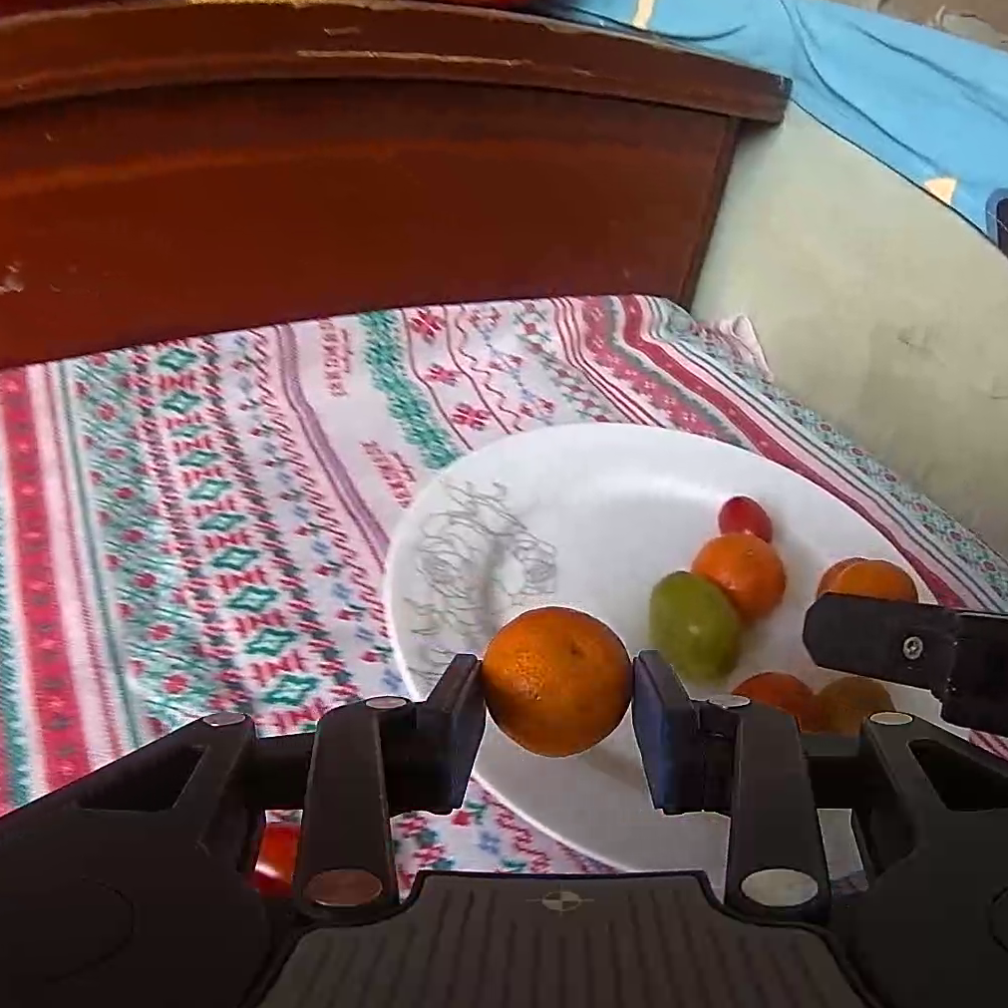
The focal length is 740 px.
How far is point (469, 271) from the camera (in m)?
0.344
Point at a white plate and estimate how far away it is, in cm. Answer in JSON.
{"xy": [621, 491], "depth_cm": 29.5}
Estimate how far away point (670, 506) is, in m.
0.296
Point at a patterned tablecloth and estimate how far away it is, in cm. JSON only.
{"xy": [63, 522], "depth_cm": 21.6}
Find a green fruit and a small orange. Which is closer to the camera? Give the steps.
Green fruit: at (694, 622), depth ≈ 21.8 cm
Small orange: at (556, 682), depth ≈ 13.5 cm
Comparison: 13.5 < 21.8
Closer to the camera: small orange
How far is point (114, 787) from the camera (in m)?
0.072
